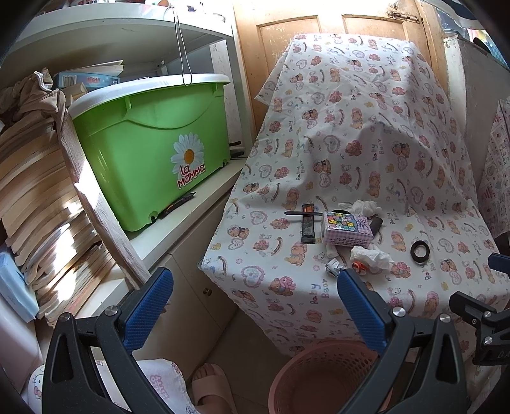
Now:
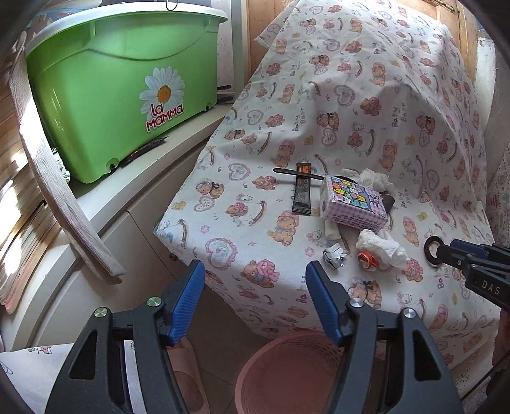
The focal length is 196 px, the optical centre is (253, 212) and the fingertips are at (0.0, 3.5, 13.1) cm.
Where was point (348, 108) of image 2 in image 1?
[336, 154]
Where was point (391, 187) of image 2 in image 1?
[379, 210]
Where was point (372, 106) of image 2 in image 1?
[355, 148]
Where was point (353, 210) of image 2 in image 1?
[343, 233]
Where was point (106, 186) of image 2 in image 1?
[149, 234]
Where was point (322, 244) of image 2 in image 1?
[325, 261]
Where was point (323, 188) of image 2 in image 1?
[322, 221]
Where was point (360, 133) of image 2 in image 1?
[349, 172]
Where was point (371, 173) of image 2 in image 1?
[361, 202]
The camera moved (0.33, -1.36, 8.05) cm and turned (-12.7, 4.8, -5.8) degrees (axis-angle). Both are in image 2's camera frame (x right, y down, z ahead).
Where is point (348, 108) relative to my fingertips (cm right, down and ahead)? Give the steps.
Same point in image 1: (336, 154)
Lens distortion: too large to triangulate
Depth ≈ 23.2 cm
Right of the camera ≈ 13.8 cm
Down from the camera ≈ -15.2 cm
Offset = (right, down, depth) - fingertips = (13.8, -15.2, 23.2) - (0.0, 3.5, 13.1) = (13.8, -18.7, 10.1) cm
Would the fingertips close on that exact spot? no
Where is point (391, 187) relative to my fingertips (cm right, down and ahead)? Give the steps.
Same point in image 1: (379, 210)
Lens distortion: too large to triangulate
Depth ≈ 23.5 cm
Right of the camera ≈ 20.4 cm
Down from the camera ≈ -3.8 cm
Offset = (right, down, depth) - fingertips = (20.4, -3.8, 23.5) - (0.0, 3.5, 13.1) = (20.4, -7.3, 10.4) cm
Would the fingertips close on that exact spot? no
